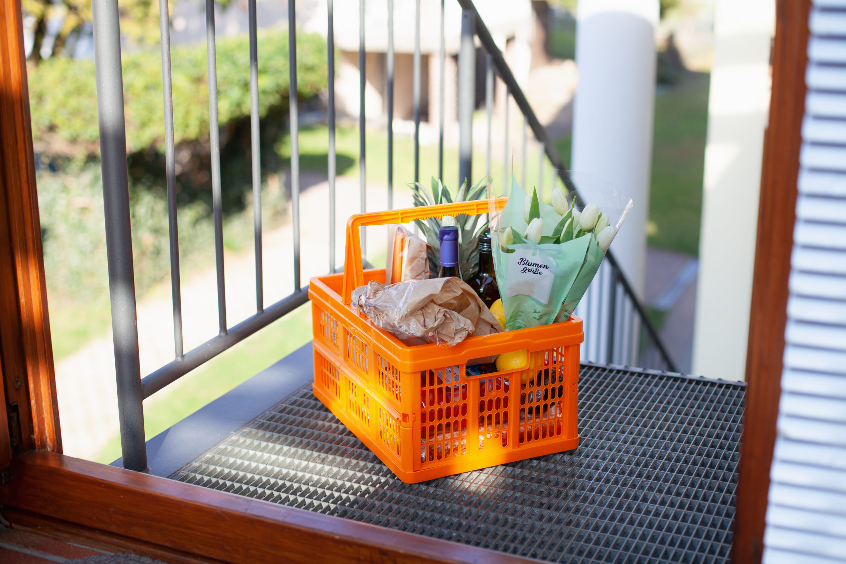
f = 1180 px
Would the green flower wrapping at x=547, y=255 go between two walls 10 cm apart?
no
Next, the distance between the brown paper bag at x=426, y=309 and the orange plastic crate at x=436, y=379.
roughly 12 cm
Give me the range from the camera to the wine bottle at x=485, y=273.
roughly 220 cm
